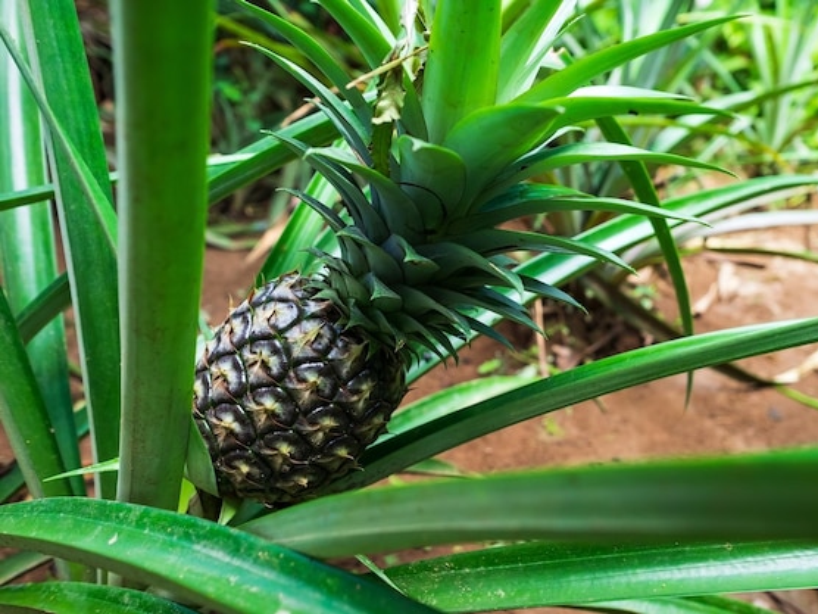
If you stretched a string from the spiky pineapple leaf located at 561,203 straight to the green leaf located at 642,231, how long would it be?
(1) 278 mm (2) 468 mm (3) 165 mm

(3)

How far away from the viewer does the unripe green pineapple located at 292,392 sit?
(1) 328 mm (2) 655 mm (3) 232 mm (4) 463 mm

(4)

hey which is further back, the green leaf located at 642,231 or the spiky pineapple leaf located at 561,203
(1) the spiky pineapple leaf (2) the green leaf

(2)

Along the viewing direction, how far away is the spot at 450,280?
(1) 484 mm (2) 46 mm (3) 100 mm (4) 220 mm

(1)

The spot at 144,268 or the spot at 22,146, farther from camera?
(1) the spot at 144,268 (2) the spot at 22,146

(2)

Distance of the unripe green pineapple located at 292,392 relative to the spot at 402,311?
(1) 34 mm (2) 74 mm (3) 16 mm (4) 160 mm

(2)

How far away does the spot at 402,311 sit from the point where this was shot?
(1) 481 mm (2) 229 mm (3) 109 mm

(1)

